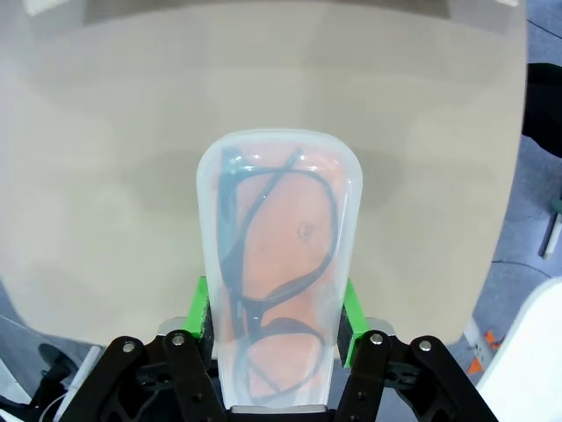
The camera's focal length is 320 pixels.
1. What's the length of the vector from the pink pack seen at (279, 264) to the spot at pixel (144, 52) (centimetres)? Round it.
Approx. 19 centimeters
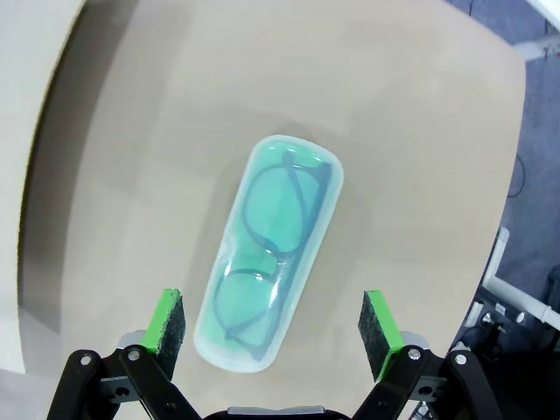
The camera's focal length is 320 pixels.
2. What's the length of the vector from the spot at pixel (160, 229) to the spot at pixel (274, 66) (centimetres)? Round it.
Approx. 14 centimeters
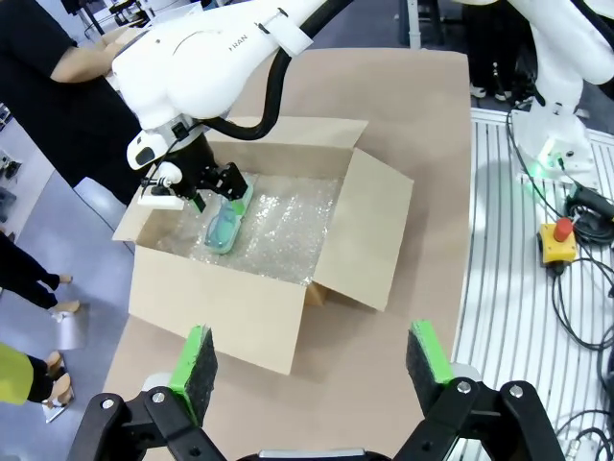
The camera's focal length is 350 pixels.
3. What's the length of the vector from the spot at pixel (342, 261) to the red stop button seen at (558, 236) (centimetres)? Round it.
Approx. 46 centimeters
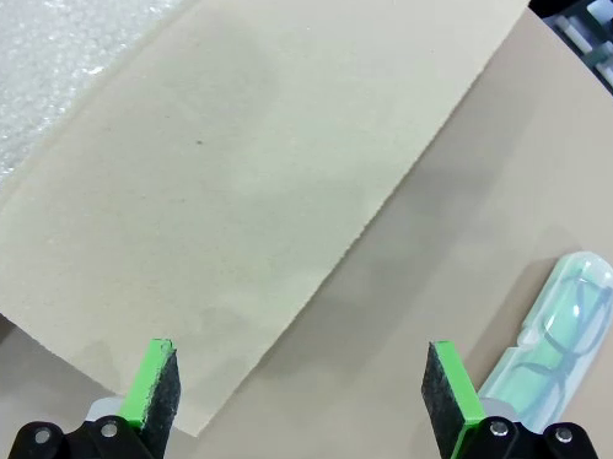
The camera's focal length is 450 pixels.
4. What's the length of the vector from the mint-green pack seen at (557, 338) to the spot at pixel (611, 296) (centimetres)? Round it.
Approx. 6 centimeters
